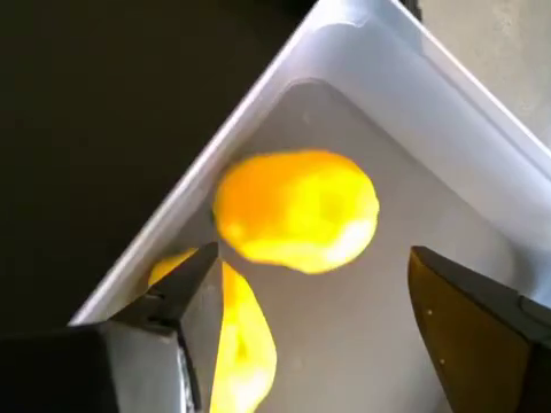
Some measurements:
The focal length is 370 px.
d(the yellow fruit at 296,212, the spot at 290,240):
0.4 inches
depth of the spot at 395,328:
7.5 inches
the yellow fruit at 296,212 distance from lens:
5.3 inches
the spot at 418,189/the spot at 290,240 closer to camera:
The spot at 290,240
